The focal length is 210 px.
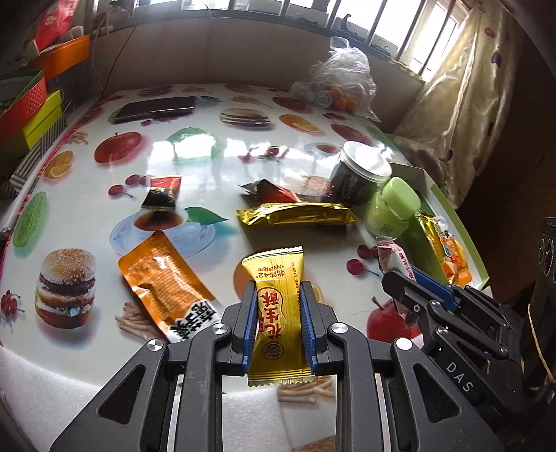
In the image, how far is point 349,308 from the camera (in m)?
0.18

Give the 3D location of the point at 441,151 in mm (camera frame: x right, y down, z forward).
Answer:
(593, -295, 559)

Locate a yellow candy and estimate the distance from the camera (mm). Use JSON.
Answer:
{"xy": [276, 313], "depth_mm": 105}

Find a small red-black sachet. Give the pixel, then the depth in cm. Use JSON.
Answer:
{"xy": [163, 193], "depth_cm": 18.9}

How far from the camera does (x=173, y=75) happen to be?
0.40 meters

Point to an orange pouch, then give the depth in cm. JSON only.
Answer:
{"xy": [163, 282], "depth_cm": 15.1}

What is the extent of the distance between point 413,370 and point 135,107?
0.51m

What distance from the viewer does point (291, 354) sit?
0.10 metres

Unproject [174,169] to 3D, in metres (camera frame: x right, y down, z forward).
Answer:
(-0.126, -0.079, 0.234)

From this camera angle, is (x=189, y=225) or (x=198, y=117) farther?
(x=198, y=117)

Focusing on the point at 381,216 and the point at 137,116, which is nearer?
the point at 381,216

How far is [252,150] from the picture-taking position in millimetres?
287

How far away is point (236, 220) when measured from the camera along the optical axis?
212 mm

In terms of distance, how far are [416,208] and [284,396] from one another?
0.23 m

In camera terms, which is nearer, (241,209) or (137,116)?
(241,209)

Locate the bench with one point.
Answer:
[87, 195]

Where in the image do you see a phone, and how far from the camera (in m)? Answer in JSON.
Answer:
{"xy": [156, 108], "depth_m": 0.302}

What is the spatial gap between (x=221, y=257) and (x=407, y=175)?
351mm

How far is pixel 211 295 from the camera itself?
0.526 ft

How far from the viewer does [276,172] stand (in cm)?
26.9

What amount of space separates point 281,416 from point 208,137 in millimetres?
343

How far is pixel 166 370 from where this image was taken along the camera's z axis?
6.0 centimetres
